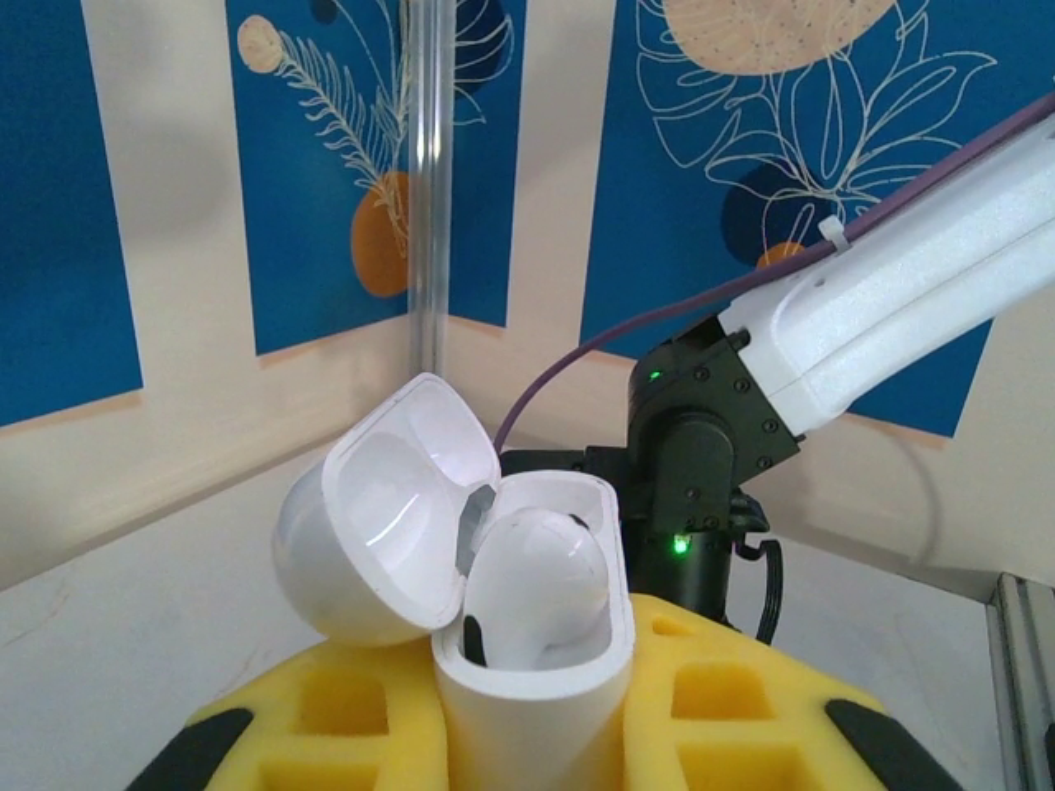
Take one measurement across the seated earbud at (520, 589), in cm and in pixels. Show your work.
Real size ≈ 1.4 cm
Opposite edges: (467, 589), (607, 589)
Apparent size = 607 - 467 = 140 px
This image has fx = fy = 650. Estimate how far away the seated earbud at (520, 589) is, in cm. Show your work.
Distance from the camera = focal length × real size / apparent size = 650 × 1.4 / 140 = 6.5 cm
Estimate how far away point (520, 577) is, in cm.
6.7
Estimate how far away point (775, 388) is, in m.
0.268
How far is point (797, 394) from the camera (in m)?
0.268
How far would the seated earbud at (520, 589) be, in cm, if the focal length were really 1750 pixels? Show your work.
Distance from the camera = focal length × real size / apparent size = 1750 × 1.4 / 140 = 17.5 cm
